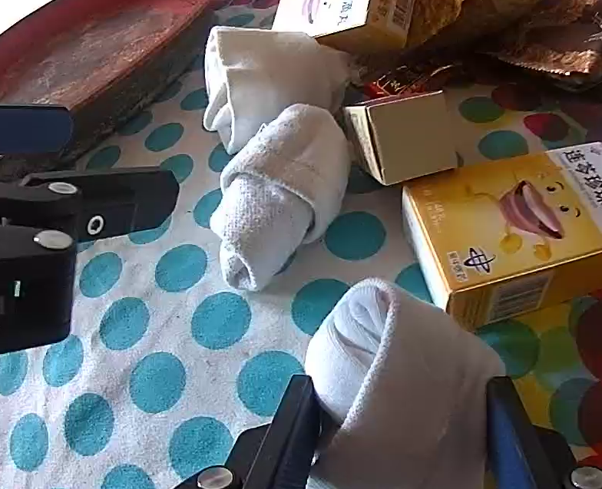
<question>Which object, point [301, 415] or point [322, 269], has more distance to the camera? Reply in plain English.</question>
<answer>Probably point [322, 269].</answer>
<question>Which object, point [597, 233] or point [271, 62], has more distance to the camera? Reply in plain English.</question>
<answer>Probably point [271, 62].</answer>
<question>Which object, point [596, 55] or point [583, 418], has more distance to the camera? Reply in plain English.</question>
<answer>Probably point [596, 55].</answer>
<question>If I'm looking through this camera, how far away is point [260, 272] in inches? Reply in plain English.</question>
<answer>That's 6.8 inches.</answer>
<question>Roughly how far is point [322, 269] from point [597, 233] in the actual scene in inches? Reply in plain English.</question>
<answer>Just about 4.1 inches.</answer>
